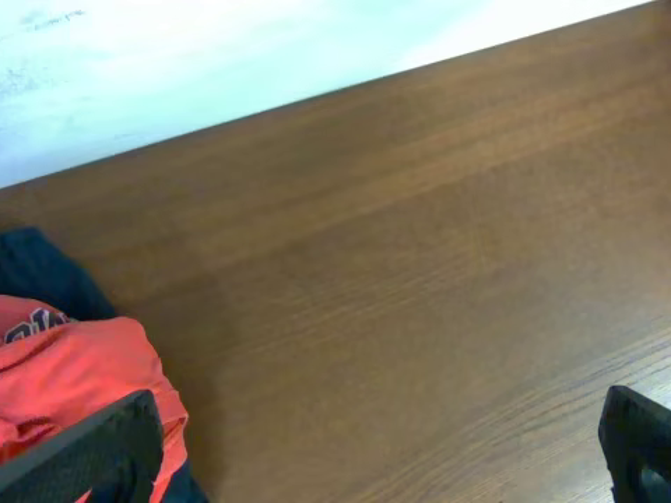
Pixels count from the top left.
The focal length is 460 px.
The cloth at (37, 368) sits 30.0 centimeters from the gripper's fingertips.
